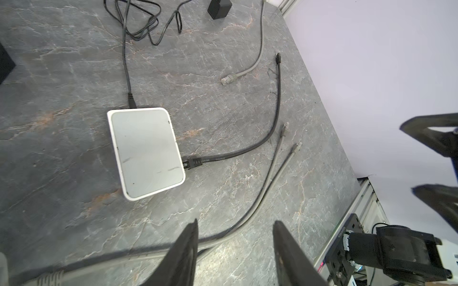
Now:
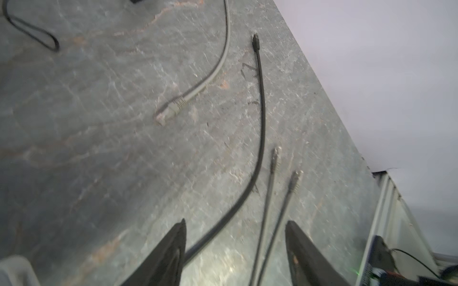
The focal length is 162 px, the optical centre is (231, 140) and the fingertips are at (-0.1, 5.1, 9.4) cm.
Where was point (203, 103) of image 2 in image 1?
[244, 82]
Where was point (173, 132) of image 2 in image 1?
[228, 91]
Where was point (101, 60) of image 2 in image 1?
[197, 44]
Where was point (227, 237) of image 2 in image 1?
[251, 158]
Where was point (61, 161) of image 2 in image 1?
[179, 83]
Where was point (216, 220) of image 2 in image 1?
[246, 146]
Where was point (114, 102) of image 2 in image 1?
[201, 65]
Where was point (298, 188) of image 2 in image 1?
[297, 151]
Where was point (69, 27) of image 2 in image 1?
[185, 24]
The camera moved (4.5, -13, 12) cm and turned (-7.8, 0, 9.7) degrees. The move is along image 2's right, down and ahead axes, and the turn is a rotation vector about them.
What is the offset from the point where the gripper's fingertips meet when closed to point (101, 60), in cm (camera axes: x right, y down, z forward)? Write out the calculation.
Match in image 1: (197, 44)
Lens distortion: small
With the camera's turn undone = (197, 44) rotated by (7.8, 0, -9.7) degrees = (175, 20)
Shift in x = 175 - 101 = 74 px
Pixels from centre = 175 - 231 = -56 px
Depth = (focal length * move right - pixels from centre * move ahead) / shift = (162 * 4.5 - (-56) * 12) / 74 = (729 - (-672)) / 74 = 1401 / 74 = 18.9 cm
Right of the camera: about -15.3 cm
Down from the camera: about -8.8 cm
Offset = (right, down, depth) - fingertips = (-15.3, -8.8, 18.9) - (-0.1, 5.1, 9.4) = (-15.2, -13.9, 9.5) cm
Is that point where the fingertips would close? no
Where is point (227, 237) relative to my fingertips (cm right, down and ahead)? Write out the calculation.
Match in image 1: (251, 158)
Lens distortion: small
With the camera's turn undone = (251, 158) rotated by (7.8, 0, -9.7) degrees = (252, 132)
Shift in y = 132 - 237 = -105 px
Pixels from centre = 132 - 140 = -8 px
Depth = (focal length * move down - pixels from centre * move ahead) / shift = (162 * (-13) - (-8) * 12) / (-105) = (-2106 - (-96)) / (-105) = -2010 / (-105) = 19.1 cm
Right of the camera: about -0.6 cm
Down from the camera: about 10.8 cm
Offset = (right, down, depth) - fingertips = (-0.6, 10.8, 19.1) - (-0.1, 5.1, 9.4) = (-0.5, 5.7, 9.7) cm
Is that point where the fingertips would close? no
